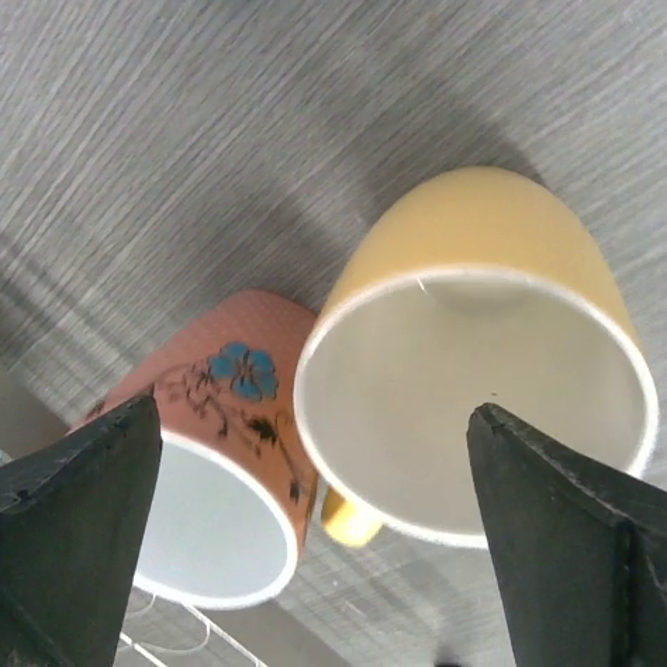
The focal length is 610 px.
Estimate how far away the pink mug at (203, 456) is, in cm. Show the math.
Actual span ~ 10.1 cm
Edge pixels: (201, 316), (206, 606)
Span in pixels = sqrt((206 - 201)**2 + (606 - 316)**2) = 290 px
Distance from the camera = focal length * actual span / span in pixels = 610 * 10.1 / 290 = 21.2 cm
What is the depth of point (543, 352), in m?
0.20
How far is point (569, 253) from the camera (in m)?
0.14
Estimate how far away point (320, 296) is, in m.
0.25
